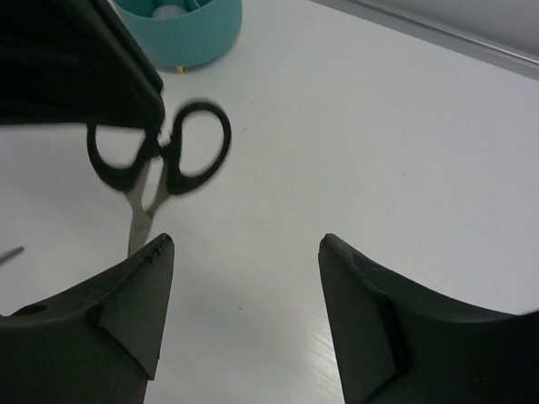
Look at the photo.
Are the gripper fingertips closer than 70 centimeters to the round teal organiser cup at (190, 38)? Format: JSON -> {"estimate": true}
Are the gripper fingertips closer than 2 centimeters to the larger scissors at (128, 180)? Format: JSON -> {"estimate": false}
